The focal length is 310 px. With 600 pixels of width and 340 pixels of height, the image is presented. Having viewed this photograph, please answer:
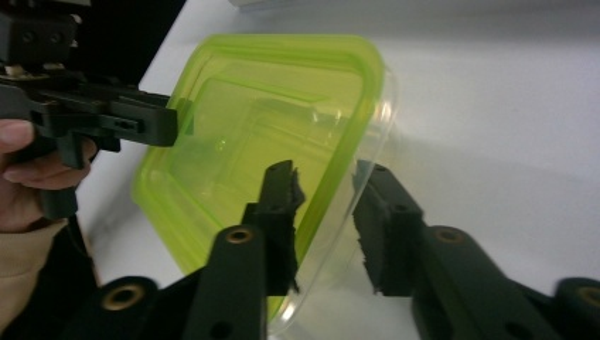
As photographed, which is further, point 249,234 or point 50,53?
point 50,53

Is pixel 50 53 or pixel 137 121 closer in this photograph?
pixel 137 121

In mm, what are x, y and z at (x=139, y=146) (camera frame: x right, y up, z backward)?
(-181, 26, -347)

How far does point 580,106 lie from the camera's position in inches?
4.12

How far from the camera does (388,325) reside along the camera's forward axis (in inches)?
4.69

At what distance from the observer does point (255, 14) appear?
0.28 metres

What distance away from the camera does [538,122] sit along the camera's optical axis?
111 mm

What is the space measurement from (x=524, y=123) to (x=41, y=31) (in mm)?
289

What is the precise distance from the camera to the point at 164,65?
387 mm

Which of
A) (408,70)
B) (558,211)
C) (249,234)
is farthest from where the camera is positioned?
(408,70)

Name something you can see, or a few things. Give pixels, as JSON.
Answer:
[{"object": "container", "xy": [262, 128]}]

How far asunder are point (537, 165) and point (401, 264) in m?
0.07

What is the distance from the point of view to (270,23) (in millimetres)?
259

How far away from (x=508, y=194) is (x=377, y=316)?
0.07 m

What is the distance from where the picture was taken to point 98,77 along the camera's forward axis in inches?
9.72

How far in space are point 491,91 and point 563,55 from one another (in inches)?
0.97

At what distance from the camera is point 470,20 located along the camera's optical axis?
14.2 centimetres

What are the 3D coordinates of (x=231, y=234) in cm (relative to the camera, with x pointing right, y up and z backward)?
(-1.5, -1.5, -6.9)
